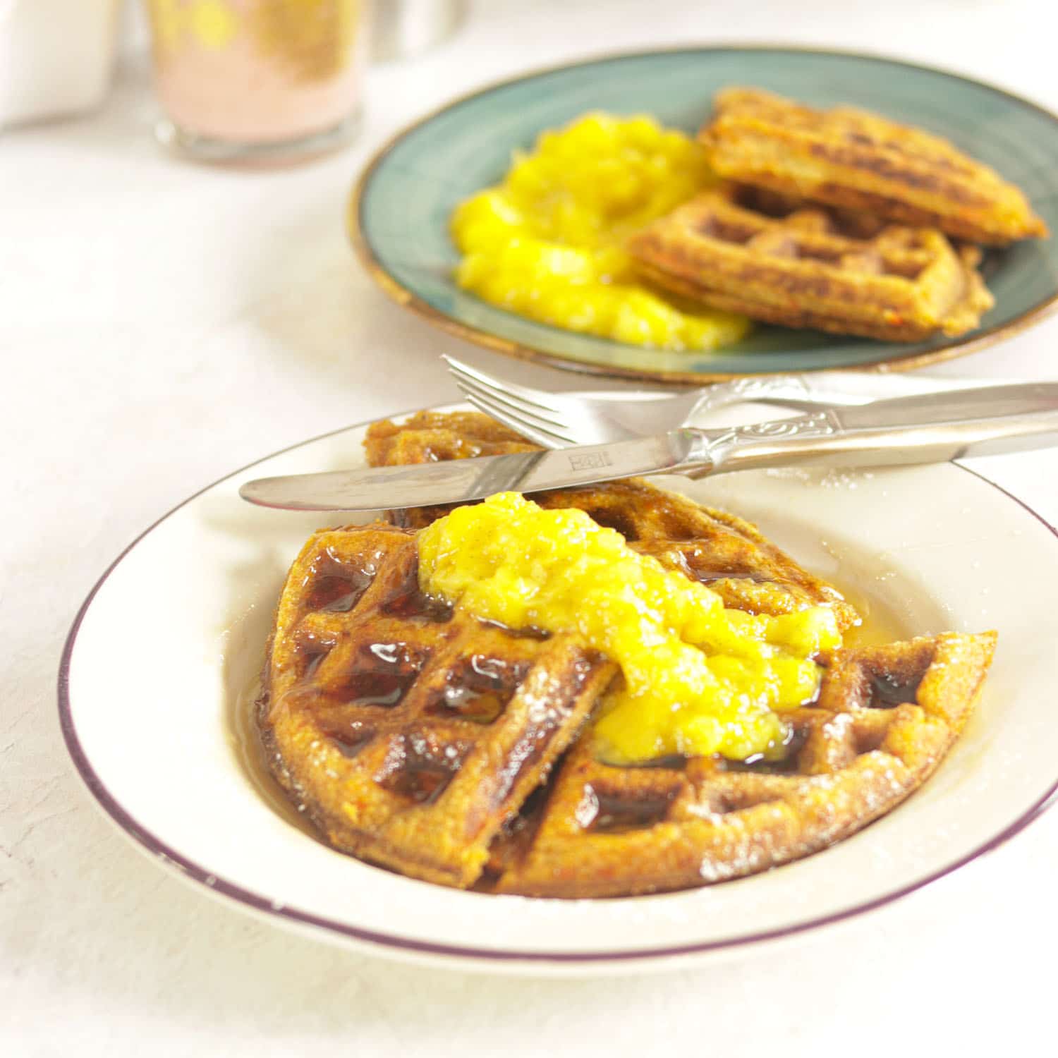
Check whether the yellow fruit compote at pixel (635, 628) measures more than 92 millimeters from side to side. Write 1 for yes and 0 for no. 0
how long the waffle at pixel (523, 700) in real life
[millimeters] 141 millimeters
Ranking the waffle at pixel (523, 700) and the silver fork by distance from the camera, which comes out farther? The silver fork
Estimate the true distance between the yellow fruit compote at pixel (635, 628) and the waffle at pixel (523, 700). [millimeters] 28 millimeters
